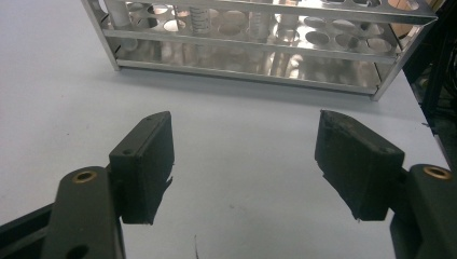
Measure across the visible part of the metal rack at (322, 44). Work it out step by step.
True span ≈ 24.4 cm
Edges: (106, 50), (413, 50)
Span in pixels = 413 - 106 = 307 px
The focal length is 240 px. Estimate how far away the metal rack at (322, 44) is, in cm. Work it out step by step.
Distance from the camera = focal length * true span / span in pixels = 240 * 24.4 / 307 = 19.1 cm
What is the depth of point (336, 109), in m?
0.20
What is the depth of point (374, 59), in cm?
17.4
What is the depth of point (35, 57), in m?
0.24
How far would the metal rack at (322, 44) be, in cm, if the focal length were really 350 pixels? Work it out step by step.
Distance from the camera = focal length * true span / span in pixels = 350 * 24.4 / 307 = 27.8 cm
